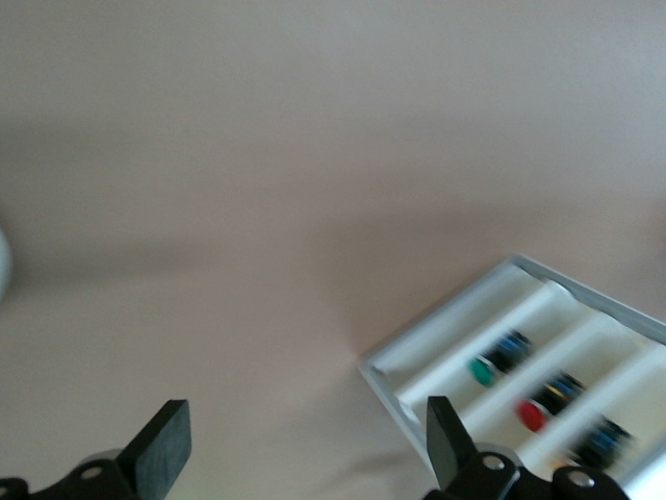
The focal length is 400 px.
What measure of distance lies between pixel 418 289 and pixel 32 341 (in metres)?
0.441

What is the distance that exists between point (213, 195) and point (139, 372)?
0.714 feet

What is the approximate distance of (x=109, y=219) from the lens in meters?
0.367

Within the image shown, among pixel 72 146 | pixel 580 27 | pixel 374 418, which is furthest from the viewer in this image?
pixel 374 418

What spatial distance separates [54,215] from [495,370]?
0.501 meters

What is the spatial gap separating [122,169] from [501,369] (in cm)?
47.2

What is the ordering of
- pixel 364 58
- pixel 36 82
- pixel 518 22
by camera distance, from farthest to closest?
pixel 518 22 > pixel 364 58 > pixel 36 82

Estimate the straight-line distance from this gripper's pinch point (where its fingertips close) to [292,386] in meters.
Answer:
0.397

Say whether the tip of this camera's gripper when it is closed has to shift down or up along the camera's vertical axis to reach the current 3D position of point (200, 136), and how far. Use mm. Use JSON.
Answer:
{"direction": "up", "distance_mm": 170}

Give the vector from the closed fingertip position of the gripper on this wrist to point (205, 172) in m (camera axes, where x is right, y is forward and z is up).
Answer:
(-0.114, 0.219, 0.140)

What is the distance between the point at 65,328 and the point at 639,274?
0.920m

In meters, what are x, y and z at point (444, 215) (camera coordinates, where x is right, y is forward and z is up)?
(0.139, 0.518, 0.051)

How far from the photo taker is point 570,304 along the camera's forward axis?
1.657ft

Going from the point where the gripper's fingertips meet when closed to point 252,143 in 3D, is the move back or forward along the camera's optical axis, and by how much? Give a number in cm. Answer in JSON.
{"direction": "forward", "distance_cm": 22.4}

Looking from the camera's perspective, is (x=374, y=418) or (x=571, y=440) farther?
(x=374, y=418)

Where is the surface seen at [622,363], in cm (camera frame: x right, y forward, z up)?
(33.3, 46.5, -12.6)

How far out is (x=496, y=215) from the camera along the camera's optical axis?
553mm

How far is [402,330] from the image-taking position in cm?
57.2

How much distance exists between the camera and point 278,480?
0.609 m

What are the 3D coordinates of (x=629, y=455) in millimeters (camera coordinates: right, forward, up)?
(295, 403, -203)

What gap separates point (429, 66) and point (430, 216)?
0.174 metres

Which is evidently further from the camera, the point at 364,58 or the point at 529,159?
the point at 529,159

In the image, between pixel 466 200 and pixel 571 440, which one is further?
pixel 466 200

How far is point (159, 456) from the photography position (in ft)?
0.408

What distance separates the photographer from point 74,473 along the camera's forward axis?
0.340 feet

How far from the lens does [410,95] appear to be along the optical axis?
1.416 feet

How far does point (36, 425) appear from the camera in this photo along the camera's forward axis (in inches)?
16.63
